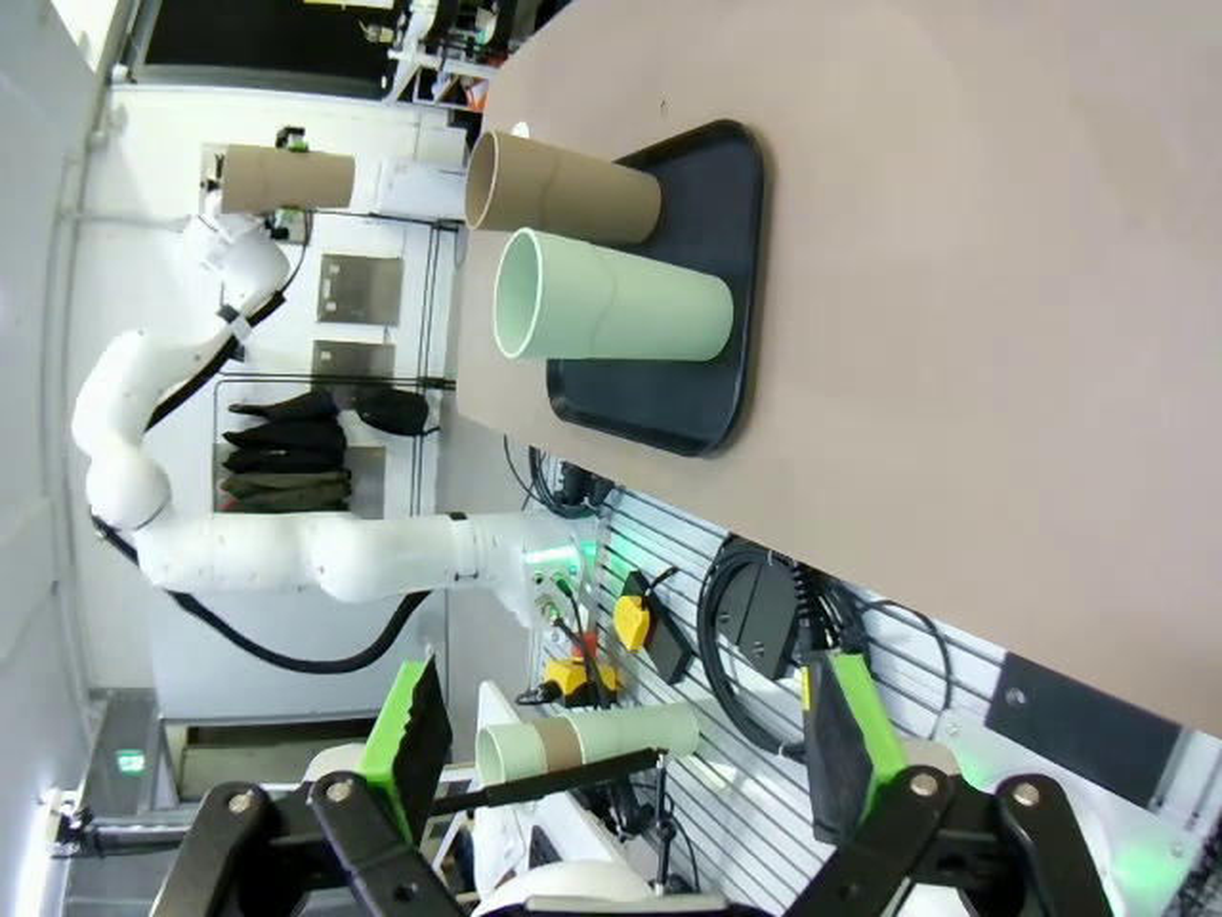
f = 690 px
width of the cup seen at [575, 300] in scene:
7.3 centimetres.
the cup seen at [575, 300] major axis length:
17.2 centimetres.
the tray distance from viewpoint:
56.9 centimetres.
